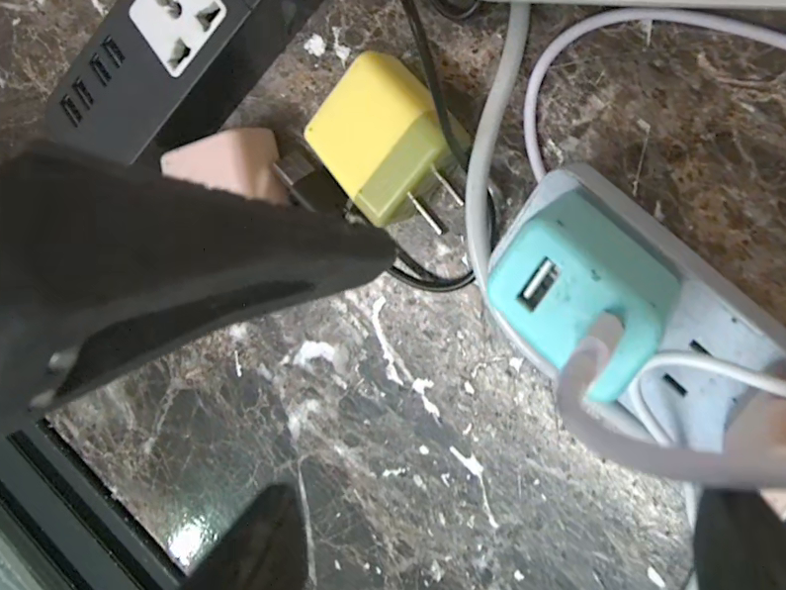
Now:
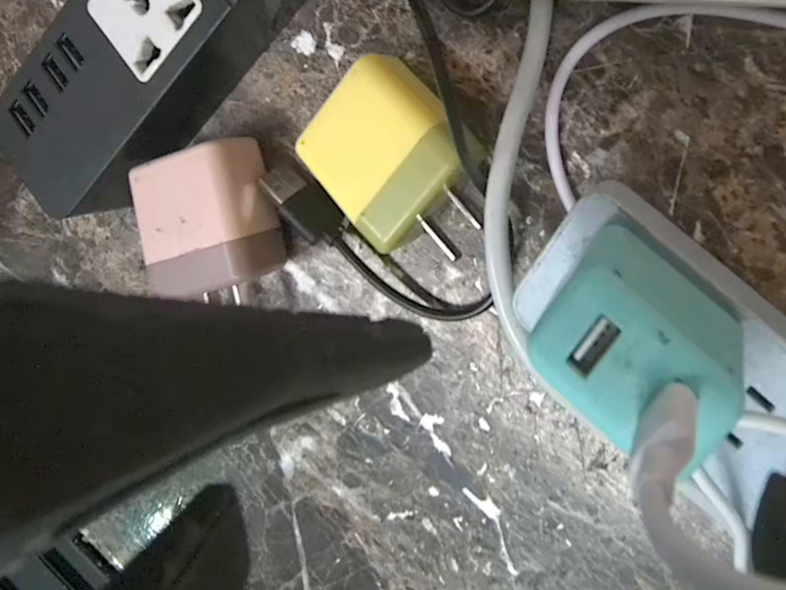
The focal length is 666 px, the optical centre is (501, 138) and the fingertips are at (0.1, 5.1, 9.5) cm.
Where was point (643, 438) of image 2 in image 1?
[572, 356]
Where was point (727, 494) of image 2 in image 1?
[673, 437]
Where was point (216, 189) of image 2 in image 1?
[234, 168]
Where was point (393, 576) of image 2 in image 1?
[387, 529]
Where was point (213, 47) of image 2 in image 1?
[236, 46]
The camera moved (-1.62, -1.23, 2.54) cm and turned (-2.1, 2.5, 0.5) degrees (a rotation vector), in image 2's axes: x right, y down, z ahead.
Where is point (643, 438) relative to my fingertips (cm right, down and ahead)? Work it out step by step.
Same point in image 1: (572, 356)
Lens distortion: small
With the camera's turn undone = (572, 356) rotated by (2.1, -2.5, -0.5) degrees = (544, 328)
Parallax in y = 328 − 438 = -110 px
Pixels from centre = 328 − 138 = 190 px
Depth = (focal length × move down − pixels from centre × move ahead) / parallax = (666 × (-1.23) − 190 × 2.54) / (-110) = (-819.18 − 482.6) / (-110) = -1301.78 / (-110) = 11.8 cm
Right of the camera ≈ 2.5 cm
Down from the camera ≈ 5.0 cm
From the fingertips = (right, down, depth) − fingertips = (2.5, 5.0, 11.8) − (0.1, 5.1, 9.5) = (2.4, -0.1, 2.3) cm
Would closing now pinch that exact spot? no
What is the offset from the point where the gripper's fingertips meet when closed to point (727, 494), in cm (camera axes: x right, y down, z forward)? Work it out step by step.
Same point in image 1: (673, 437)
Lens distortion: small
With the camera's turn undone = (673, 437) rotated by (2.1, -2.5, -0.5) degrees = (642, 404)
Parallax in y = 404 − 494 = -90 px
Pixels from centre = 404 − 138 = 266 px
Depth = (focal length × move down − pixels from centre × move ahead) / parallax = (666 × (-1.23) − 266 × 2.54) / (-90) = (-819.18 − 675.64) / (-90) = -1494.82 / (-90) = 16.6 cm
Right of the camera ≈ 5.7 cm
Down from the camera ≈ 8.3 cm
From the fingertips = (right, down, depth) − fingertips = (5.7, 8.3, 16.6) − (0.1, 5.1, 9.5) = (5.6, 3.2, 7.1) cm
Would closing now pinch that exact spot? no
